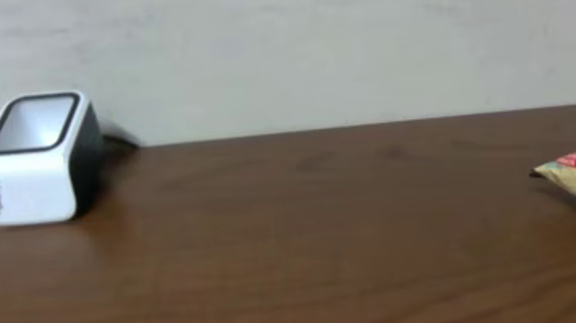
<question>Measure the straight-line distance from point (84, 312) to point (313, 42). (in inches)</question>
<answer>Just about 12.9 inches.</answer>
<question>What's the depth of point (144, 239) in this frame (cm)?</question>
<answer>I'd estimate 44.2 centimetres.</answer>
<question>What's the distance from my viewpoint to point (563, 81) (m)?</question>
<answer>Around 0.544 metres.</answer>
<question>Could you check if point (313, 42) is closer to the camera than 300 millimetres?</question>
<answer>no</answer>
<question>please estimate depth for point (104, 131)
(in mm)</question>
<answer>604 millimetres from the camera.</answer>
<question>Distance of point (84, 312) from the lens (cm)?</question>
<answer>I'd estimate 37.2 centimetres.</answer>
